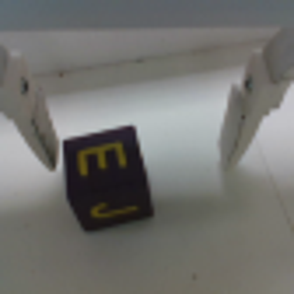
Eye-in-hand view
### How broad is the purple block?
around 3.1 cm

